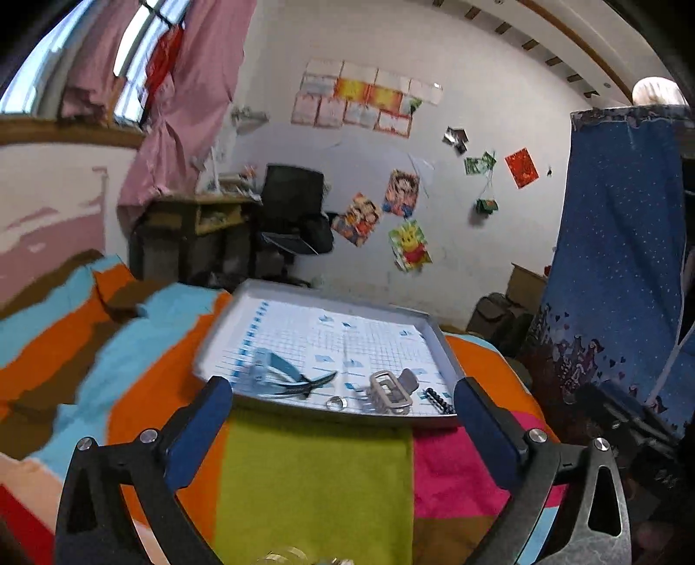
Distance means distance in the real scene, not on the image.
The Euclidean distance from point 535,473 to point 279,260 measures 82.4 inches.
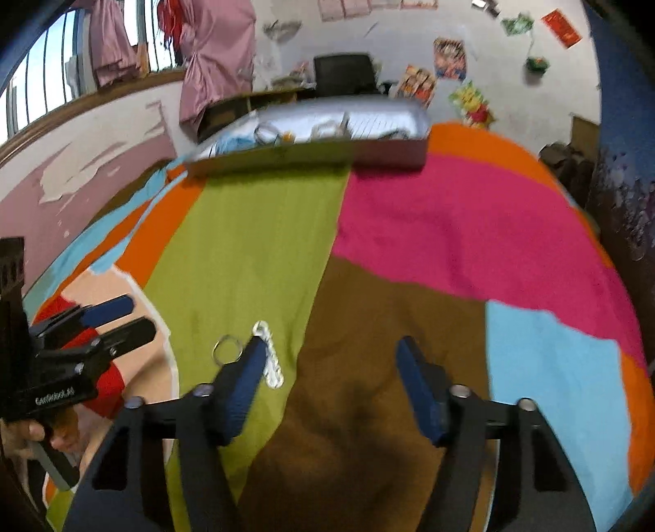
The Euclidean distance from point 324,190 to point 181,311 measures 7.5 inches.
